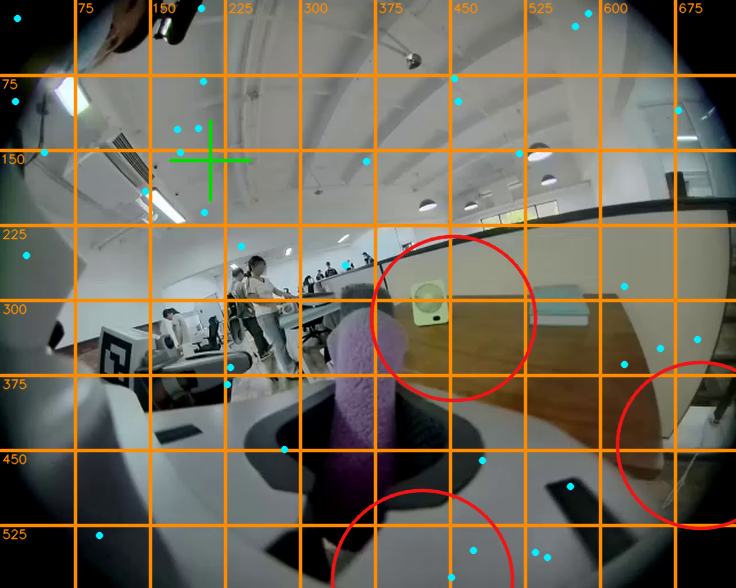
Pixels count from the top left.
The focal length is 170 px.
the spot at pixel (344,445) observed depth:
0.07 metres
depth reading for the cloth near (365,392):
0.08 metres
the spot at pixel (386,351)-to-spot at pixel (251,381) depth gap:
2.11 metres
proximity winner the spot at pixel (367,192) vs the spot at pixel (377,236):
The spot at pixel (367,192)
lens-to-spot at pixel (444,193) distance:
5.45 metres
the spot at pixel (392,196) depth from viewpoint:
4.82 metres
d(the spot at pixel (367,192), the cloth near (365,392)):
5.32 metres
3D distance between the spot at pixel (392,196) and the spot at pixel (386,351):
5.64 metres
